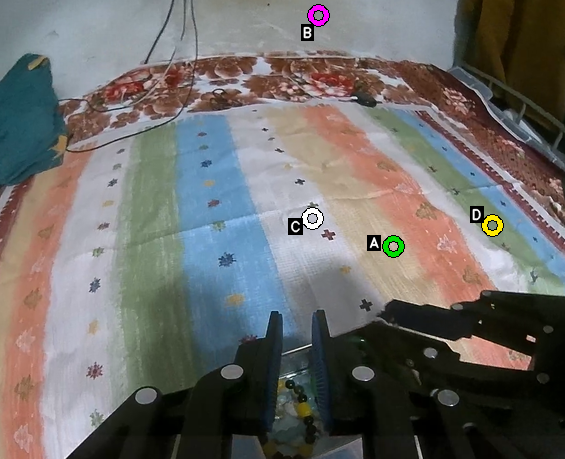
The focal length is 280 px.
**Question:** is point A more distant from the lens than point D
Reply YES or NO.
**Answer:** NO.

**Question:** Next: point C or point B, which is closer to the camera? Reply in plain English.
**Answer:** Point C and point B differ in depth, and the closer of them is point C.

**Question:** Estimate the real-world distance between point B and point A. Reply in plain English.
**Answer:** Point B and point A are 908 millimeters apart.

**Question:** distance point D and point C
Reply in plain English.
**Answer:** The actual distance between point D and point C is close to 365 millimeters.

